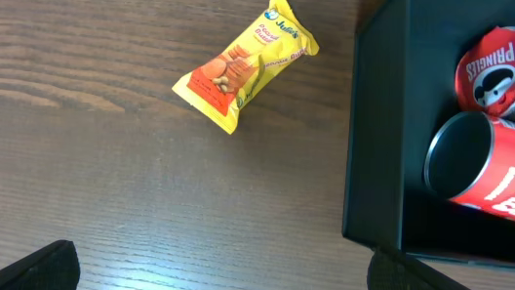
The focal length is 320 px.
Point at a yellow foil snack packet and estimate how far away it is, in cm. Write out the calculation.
Pixel: (221, 86)
Opposite edges: (201, 110), (297, 20)
Span in the image = √((297 - 201)² + (110 - 20)²) = 132 px
Real span ≈ 11.0 cm
Depth = focal length × real span / span in the image = 320 × 11.0 / 132 = 26.7 cm
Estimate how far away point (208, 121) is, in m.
0.279
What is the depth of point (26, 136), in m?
0.281
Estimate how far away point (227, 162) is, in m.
0.273
